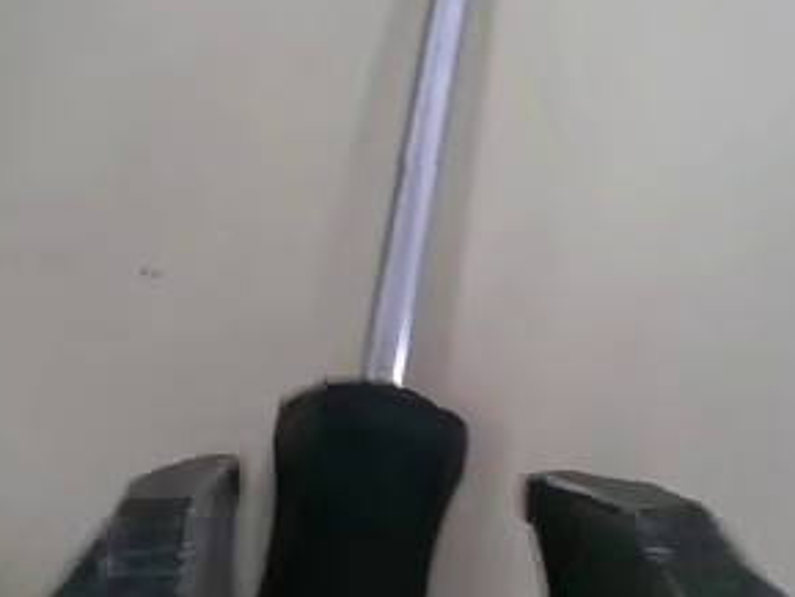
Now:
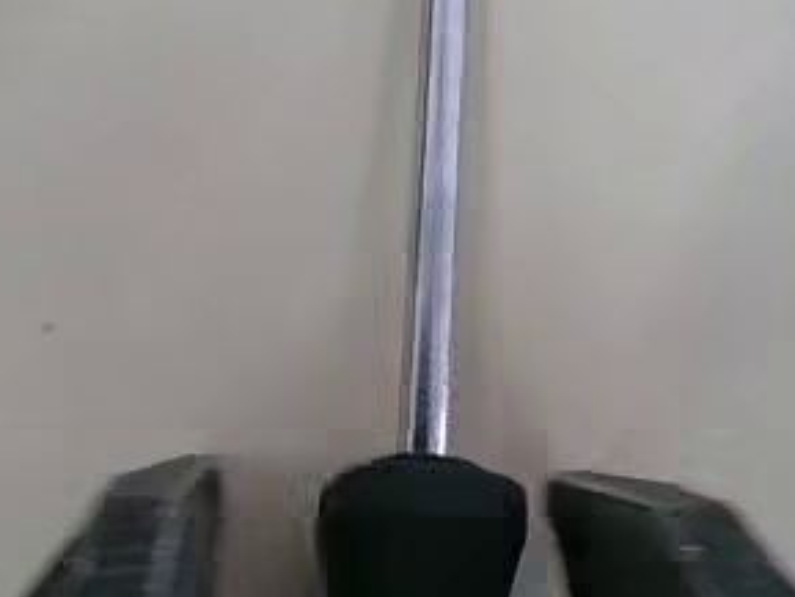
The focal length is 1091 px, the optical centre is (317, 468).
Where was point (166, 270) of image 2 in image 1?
[251, 229]
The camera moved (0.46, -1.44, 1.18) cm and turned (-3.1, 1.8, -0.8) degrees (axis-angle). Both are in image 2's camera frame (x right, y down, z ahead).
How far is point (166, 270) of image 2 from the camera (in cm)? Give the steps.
Match in image 1: (251, 229)
Lens distortion: small
Without the rotation = (251, 229) rotated by (3.1, -1.8, 0.8) degrees = (219, 165)
Disparity in y = 165 - 270 = -105 px
Pixels from centre = 165 - 468 = -303 px
Depth = (focal length · move down - pixels from centre · move ahead) / disparity = (1091 · (-1.44) - (-303) · 1.18) / (-105) = (-1571.04 - (-357.54)) / (-105) = -1213.5 / (-105) = 11.6 cm
